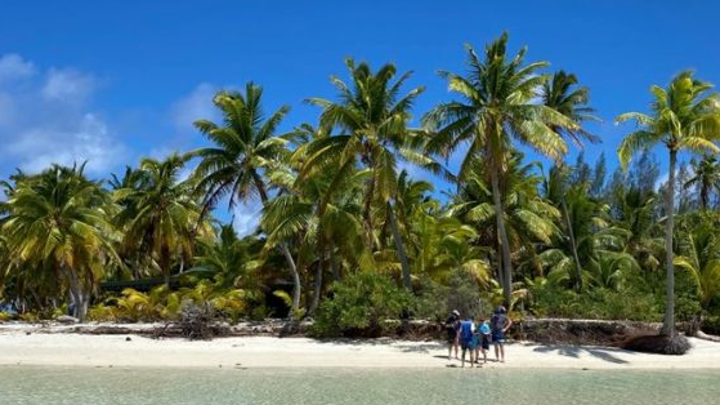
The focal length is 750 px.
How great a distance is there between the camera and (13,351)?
79.9ft

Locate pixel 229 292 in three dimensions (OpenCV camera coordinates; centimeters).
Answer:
(-541, 376, 3205)

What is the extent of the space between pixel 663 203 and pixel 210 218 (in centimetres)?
2911

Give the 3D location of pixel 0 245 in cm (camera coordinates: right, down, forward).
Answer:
(-2056, 252, 4523)

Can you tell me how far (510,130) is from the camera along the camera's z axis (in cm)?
2669

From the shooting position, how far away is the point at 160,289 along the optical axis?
111 feet

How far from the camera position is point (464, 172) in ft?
90.0

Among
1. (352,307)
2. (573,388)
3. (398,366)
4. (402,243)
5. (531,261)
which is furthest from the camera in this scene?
(531,261)

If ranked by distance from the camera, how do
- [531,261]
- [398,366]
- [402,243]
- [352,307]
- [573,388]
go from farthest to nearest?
[531,261] > [402,243] > [352,307] > [398,366] > [573,388]

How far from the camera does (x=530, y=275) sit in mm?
37308

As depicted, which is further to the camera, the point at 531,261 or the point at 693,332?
the point at 531,261

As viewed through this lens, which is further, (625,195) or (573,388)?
(625,195)

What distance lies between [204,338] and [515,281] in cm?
1625

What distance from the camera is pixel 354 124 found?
91.5ft

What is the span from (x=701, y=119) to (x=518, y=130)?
613 cm

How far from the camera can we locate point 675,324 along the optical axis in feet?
87.3

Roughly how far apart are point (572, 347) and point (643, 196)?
1928cm

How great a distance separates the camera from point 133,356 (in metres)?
23.3

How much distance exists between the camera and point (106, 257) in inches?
1609

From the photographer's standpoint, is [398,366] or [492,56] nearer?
[398,366]

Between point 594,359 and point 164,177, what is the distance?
23.8m

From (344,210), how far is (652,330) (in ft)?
40.9

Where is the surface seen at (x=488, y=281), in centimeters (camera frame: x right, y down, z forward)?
(534, 328, 3085)
